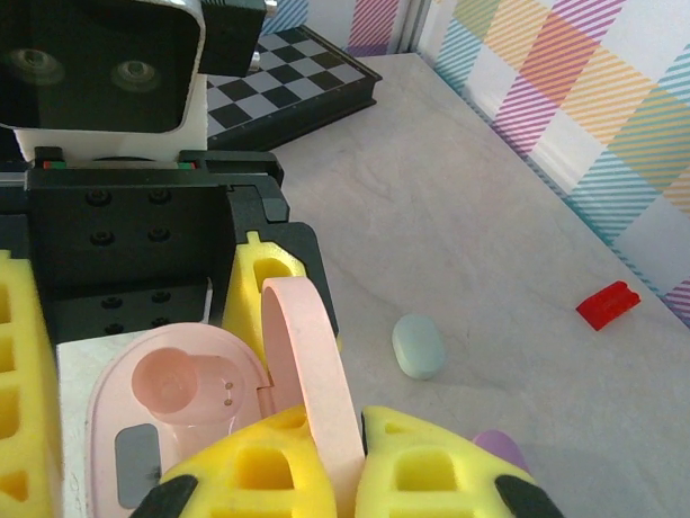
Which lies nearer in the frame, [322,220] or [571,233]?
[322,220]

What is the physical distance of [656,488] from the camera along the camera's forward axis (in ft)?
1.245

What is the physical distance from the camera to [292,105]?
564 millimetres

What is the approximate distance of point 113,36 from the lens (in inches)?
3.15

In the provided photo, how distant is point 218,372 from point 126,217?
57mm

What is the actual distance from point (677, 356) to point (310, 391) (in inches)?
21.49

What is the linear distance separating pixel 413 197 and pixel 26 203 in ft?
1.573

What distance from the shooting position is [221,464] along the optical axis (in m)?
0.066

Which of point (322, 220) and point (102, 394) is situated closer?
point (102, 394)

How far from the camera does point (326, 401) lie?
7.2 centimetres

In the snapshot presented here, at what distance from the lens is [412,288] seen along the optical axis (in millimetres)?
468

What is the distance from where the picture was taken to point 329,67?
639 mm

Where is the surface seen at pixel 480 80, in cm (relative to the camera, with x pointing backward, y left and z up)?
(-71.5, -21.8, 28.8)

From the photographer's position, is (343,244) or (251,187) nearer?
(251,187)

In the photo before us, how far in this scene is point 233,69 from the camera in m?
0.110

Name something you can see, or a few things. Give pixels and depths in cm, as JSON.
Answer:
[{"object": "upright lid", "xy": [311, 363], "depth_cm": 7.5}]

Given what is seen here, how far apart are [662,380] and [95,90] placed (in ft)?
1.786

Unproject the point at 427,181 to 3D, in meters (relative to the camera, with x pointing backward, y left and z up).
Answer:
(-0.581, -0.107, 0.101)
